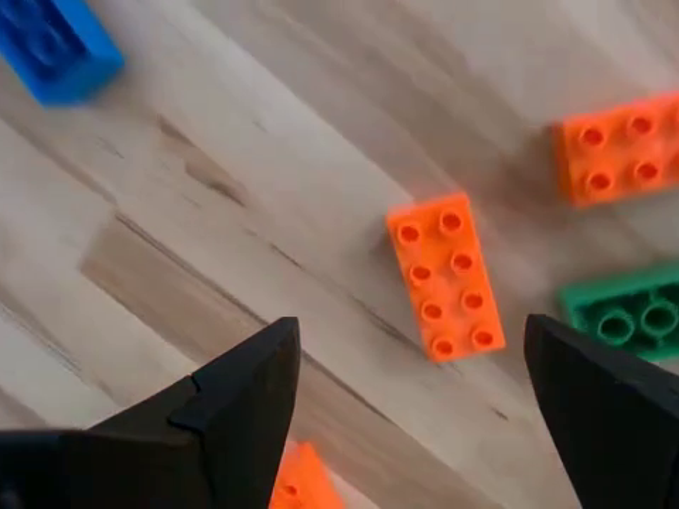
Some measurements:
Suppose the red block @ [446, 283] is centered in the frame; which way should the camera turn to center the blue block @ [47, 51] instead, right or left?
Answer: left
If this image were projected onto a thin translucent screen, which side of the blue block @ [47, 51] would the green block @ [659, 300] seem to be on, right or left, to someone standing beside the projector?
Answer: right
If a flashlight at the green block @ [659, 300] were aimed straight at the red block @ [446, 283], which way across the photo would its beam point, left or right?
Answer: left
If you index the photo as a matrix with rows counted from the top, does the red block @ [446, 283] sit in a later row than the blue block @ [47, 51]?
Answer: yes
